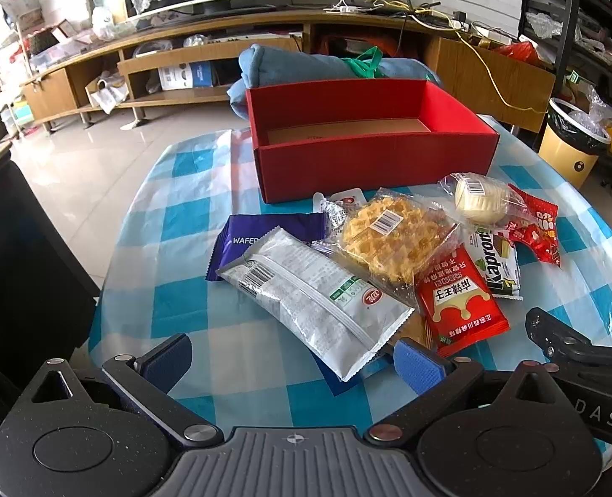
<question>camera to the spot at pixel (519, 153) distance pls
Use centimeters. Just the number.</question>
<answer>41</answer>
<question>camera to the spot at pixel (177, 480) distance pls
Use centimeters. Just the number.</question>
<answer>4</answer>
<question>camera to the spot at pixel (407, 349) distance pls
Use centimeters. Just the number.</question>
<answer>12</answer>
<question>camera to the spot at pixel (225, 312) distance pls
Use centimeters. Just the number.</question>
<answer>25</answer>
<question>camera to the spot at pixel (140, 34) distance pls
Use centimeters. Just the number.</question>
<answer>90</answer>
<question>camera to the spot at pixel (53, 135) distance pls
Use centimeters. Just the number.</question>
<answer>125</answer>
